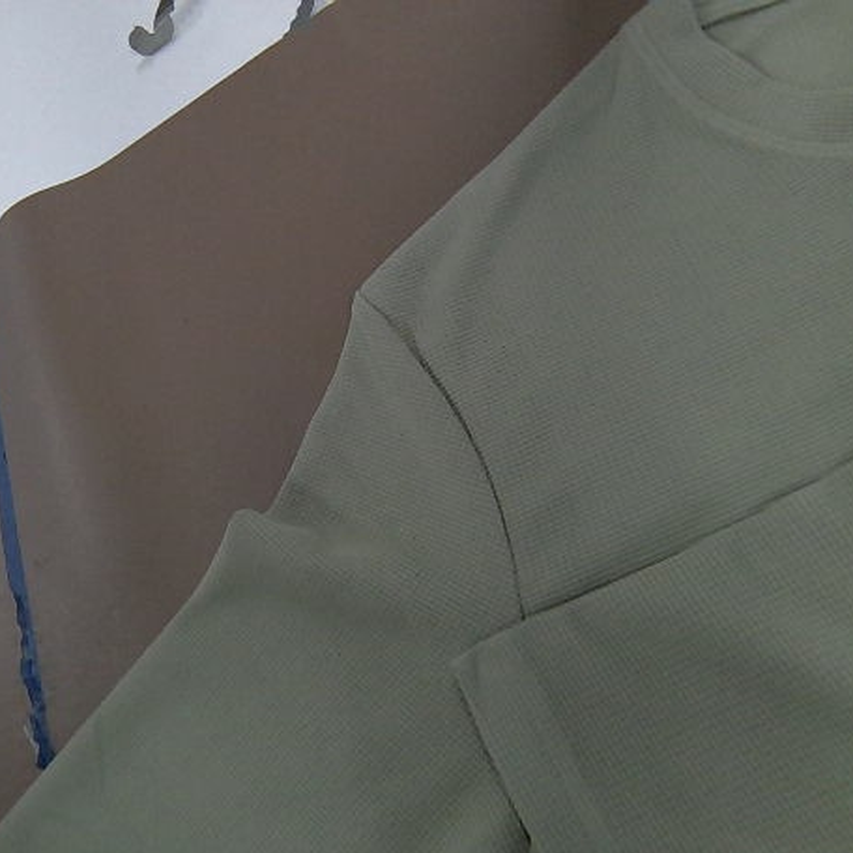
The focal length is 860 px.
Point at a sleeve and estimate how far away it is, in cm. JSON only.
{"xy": [287, 749], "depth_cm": 31.7}
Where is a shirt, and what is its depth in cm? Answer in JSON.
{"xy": [558, 621], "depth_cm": 28.5}
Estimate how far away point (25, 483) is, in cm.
41.6
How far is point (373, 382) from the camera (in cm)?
34.1
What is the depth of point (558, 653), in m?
0.282
